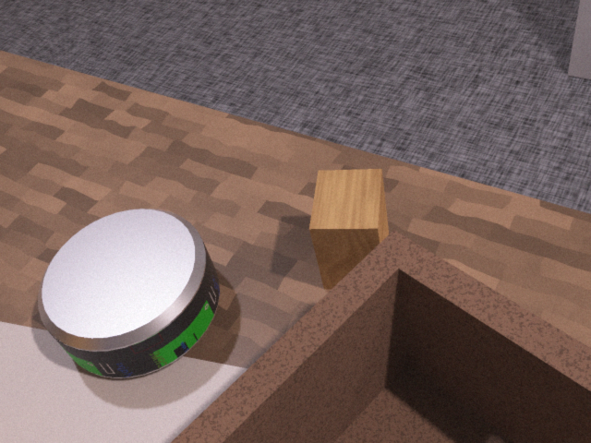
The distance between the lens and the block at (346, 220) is 12 inches.
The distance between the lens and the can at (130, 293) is 12 inches.
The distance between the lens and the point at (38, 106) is 19 inches.
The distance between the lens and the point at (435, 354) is 10 inches.
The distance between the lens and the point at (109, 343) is 11 inches.
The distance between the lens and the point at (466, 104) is 57 inches.
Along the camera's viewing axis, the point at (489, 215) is 13 inches out.
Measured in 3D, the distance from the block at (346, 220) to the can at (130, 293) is 4 inches.
